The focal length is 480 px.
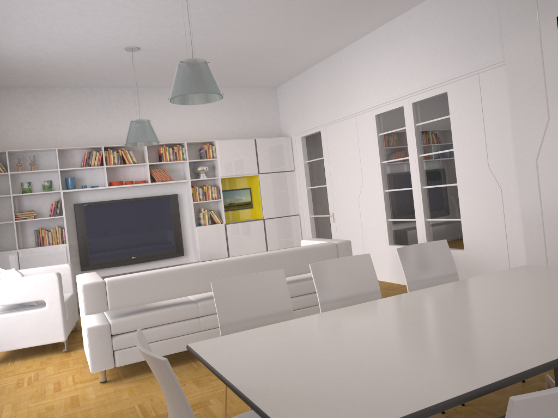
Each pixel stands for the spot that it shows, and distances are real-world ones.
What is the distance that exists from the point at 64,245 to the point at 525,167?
631 centimetres

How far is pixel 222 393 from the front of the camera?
3.52m

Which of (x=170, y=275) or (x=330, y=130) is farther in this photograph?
(x=330, y=130)

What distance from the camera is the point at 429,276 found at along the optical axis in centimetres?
346

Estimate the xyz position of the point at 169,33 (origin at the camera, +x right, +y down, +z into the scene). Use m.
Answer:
(-1.33, -2.02, 5.88)

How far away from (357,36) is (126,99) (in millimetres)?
3990

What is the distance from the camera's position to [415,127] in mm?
6099

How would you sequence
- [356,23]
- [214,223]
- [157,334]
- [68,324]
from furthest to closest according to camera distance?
[214,223]
[356,23]
[68,324]
[157,334]

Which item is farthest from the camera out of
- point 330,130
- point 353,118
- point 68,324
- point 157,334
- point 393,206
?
point 330,130

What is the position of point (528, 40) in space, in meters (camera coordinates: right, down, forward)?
(2.28, -1.45, 4.40)

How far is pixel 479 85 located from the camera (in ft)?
16.9

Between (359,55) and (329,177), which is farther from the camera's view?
(329,177)

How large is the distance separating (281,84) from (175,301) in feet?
19.0

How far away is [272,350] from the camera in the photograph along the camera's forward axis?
6.85ft

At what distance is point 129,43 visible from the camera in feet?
20.0

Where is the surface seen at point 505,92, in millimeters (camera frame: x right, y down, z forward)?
(2284, -1069, 4862)

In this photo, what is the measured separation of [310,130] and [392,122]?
2.09m

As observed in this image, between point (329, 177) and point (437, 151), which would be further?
point (329, 177)

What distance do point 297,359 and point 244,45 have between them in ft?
18.0

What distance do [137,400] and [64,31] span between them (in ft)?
13.5

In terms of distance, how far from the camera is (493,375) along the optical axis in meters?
1.57

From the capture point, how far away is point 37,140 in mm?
7576

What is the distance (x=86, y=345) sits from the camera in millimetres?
4082
